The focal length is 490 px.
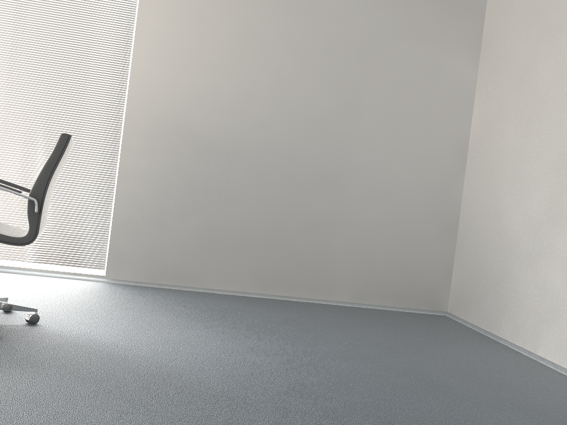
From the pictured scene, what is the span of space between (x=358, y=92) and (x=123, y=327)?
2.85 metres

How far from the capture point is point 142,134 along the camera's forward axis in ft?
13.7

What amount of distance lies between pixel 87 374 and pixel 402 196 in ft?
10.5

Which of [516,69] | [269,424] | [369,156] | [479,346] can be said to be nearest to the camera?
[269,424]

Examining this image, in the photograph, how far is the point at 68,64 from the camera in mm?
4133

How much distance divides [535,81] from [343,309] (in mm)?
2359

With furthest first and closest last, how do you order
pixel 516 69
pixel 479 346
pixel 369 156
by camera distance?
pixel 369 156 > pixel 516 69 > pixel 479 346

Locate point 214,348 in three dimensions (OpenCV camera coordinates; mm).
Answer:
(-377, 738, 2665)

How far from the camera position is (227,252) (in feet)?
14.1

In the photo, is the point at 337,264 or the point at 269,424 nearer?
the point at 269,424

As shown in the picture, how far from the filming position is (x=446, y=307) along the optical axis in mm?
4588

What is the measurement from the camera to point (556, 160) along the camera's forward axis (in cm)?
337

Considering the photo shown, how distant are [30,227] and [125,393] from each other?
106 centimetres

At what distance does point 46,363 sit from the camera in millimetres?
2139

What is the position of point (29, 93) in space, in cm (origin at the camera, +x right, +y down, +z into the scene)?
(-212, -99, 409)

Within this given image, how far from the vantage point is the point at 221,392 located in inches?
81.2

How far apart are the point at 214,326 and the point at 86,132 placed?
2.13m

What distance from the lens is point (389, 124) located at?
176 inches

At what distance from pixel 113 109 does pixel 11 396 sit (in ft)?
9.53

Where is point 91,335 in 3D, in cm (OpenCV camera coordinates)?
(-102, 66, 262)

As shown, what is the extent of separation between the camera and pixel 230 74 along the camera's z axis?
4257mm

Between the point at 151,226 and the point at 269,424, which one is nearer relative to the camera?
the point at 269,424

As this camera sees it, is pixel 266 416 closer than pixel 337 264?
Yes
